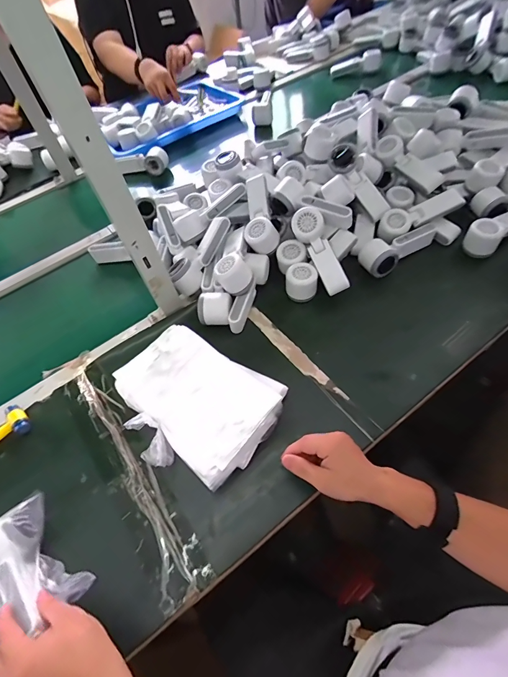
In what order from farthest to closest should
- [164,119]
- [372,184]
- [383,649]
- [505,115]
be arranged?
[164,119] → [505,115] → [372,184] → [383,649]

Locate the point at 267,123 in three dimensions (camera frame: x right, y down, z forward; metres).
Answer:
(0.044, -0.677, 1.098)

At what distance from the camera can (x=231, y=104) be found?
3.796 ft

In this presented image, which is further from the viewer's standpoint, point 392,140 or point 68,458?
point 392,140

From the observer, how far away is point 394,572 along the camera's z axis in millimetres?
619

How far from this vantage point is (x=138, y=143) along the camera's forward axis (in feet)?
3.512

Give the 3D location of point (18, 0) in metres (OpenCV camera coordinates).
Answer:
(-0.209, -0.300, 0.309)

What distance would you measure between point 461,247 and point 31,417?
2.775 feet

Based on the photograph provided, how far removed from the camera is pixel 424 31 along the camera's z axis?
112.7cm

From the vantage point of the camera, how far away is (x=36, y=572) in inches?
17.12

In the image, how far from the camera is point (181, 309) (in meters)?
0.690

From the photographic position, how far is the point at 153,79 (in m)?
1.176

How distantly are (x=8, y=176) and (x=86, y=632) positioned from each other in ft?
4.105

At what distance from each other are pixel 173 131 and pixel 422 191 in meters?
0.751

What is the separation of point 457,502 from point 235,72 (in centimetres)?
148.3

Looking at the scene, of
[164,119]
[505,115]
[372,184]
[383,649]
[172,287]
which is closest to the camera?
[383,649]

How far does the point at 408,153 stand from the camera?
738 mm

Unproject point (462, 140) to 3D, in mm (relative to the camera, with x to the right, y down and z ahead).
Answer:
(457, -436, 764)

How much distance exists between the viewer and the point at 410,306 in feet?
2.176

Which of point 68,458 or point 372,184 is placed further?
point 372,184

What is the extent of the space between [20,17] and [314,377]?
541 mm

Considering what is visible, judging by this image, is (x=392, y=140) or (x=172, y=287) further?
(x=392, y=140)

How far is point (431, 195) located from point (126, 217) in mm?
605
